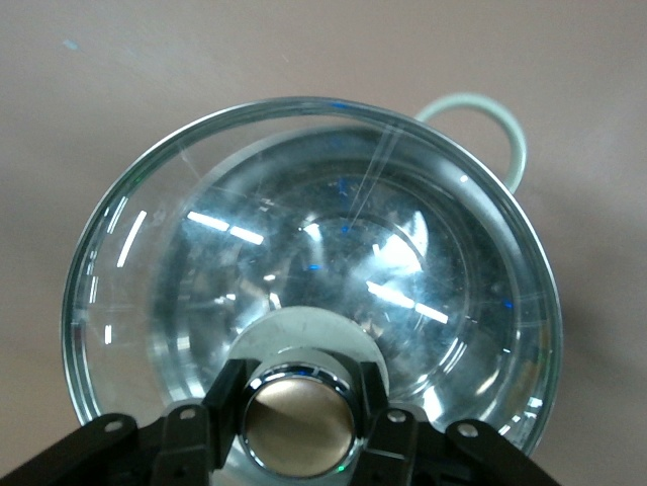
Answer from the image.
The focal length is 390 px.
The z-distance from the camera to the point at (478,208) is 206 mm.
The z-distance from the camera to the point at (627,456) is 369 mm.
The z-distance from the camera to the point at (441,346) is 238 mm.
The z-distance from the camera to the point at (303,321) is 169 mm.
